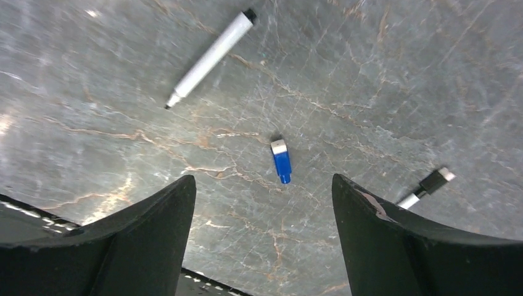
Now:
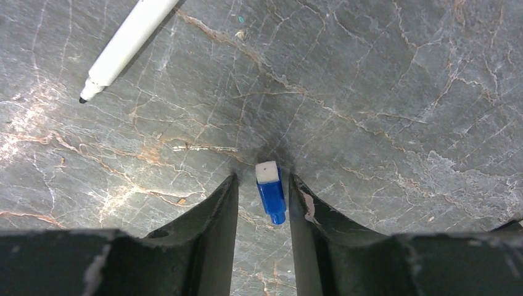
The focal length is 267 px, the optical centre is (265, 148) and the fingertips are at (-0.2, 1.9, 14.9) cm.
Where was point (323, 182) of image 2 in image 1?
[313, 152]
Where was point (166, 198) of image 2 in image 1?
[209, 173]
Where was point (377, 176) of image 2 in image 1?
[346, 145]
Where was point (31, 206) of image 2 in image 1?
[112, 188]
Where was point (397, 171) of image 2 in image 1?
[358, 141]
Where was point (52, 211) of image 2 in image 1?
[126, 191]
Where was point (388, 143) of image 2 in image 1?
[351, 122]
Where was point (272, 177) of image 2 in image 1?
[282, 150]
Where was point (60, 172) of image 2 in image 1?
[138, 160]
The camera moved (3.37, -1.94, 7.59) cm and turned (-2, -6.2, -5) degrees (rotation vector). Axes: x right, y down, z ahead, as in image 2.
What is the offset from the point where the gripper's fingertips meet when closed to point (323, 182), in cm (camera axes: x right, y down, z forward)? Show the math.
In image 1: (313, 152)
Lens distortion: small
Without the rotation = (313, 152) rotated by (2, 6.2, 5) degrees = (343, 148)
Parallax in y = 148 - 182 = -34 px
Pixels from centre = 148 - 148 = 0 px
Depth = (focal length × move down - pixels from centre × move ahead) / parallax = (267 × (-1.94) - 0 × 7.59) / (-34) = (-517.98 - 0) / (-34) = -517.98 / (-34) = 15.2 cm
Right of the camera = (x - centre x) × depth / focal length = (323 - 265) × 15.2 / 267 = 3.3 cm
Down from the camera = (y - centre y) × depth / focal length = (182 - 148) × 15.2 / 267 = 1.9 cm
Offset = (right, down, depth) - fingertips = (3.3, 1.9, 15.2) - (-0.2, 1.9, 14.9) = (3.5, 0.0, 0.3) cm
If I closed now, would that point be between the fingertips? maybe
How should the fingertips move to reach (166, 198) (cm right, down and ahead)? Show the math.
In image 1: (209, 173)
Lens distortion: small
Without the rotation = (209, 173) rotated by (2, 6.2, 5) degrees = (237, 160)
Parallax in x = 237 - 166 = 71 px
Pixels from centre = 237 - 265 = -28 px
Depth = (focal length × move right - pixels from centre × move ahead) / parallax = (267 × 3.37 - (-28) × 7.59) / 71 = (899.79 - (-212.52)) / 71 = 1112.31 / 71 = 15.7 cm
Right of the camera = (x - centre x) × depth / focal length = (166 - 265) × 15.7 / 267 = -5.8 cm
Down from the camera = (y - centre y) × depth / focal length = (198 - 148) × 15.7 / 267 = 2.9 cm
Offset = (right, down, depth) - fingertips = (-5.8, 2.9, 15.7) - (-0.2, 1.9, 14.9) = (-5.6, 1.0, 0.8) cm
If I closed now, would that point be between the fingertips? no
